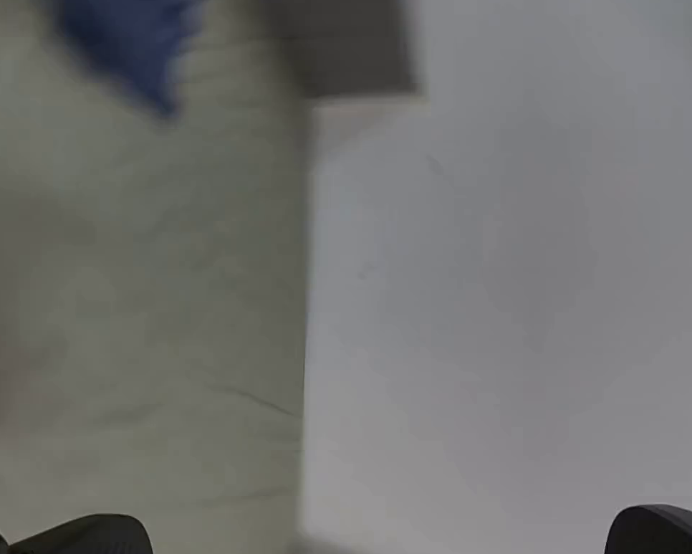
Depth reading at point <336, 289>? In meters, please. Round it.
approx. 1.13m
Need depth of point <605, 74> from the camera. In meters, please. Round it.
approx. 1.05m
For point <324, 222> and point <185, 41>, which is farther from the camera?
point <324, 222>
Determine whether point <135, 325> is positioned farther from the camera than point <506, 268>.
no
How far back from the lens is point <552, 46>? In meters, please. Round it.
approx. 1.09m
